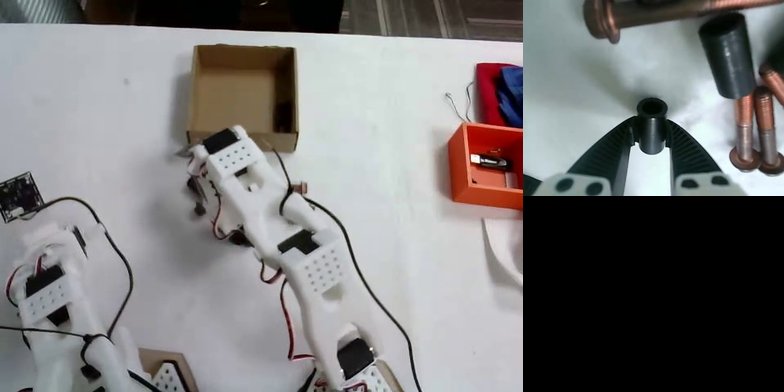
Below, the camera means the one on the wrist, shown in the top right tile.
### How far is the spot at pixel 758,130 away from the larger black sleeve seen at 728,57? Answer in cm.
My estimate is 6cm.

### Camera-wise, the small black sleeve seen at 652,123 or the larger black sleeve seen at 728,57, which is closer?
That's the larger black sleeve.

### Estimate the extra distance from the camera to the spot at pixel 758,130 compared with the spot at pixel 761,46. Answer in cm.
Around 3cm, I think.

### For this image, determine the depth of the spot at pixel 644,53. Answer in cm.
Roughly 9cm from the viewpoint.

